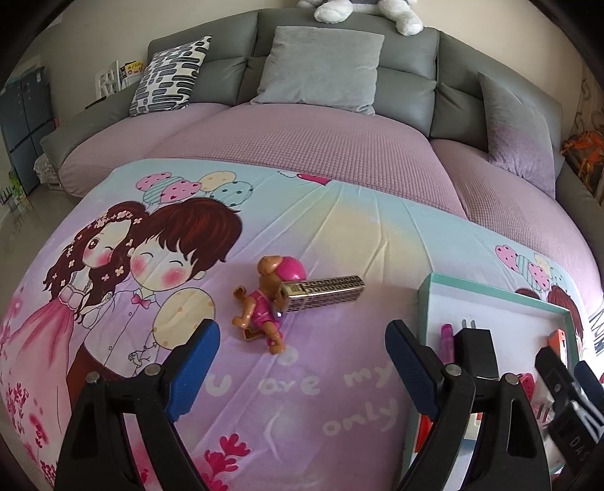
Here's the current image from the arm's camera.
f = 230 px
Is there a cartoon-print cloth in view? Yes.
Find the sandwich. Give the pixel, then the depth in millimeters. Can't see any sandwich.
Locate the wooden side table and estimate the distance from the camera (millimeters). Not visible.
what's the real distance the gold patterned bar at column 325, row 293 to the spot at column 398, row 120 799 millimeters.
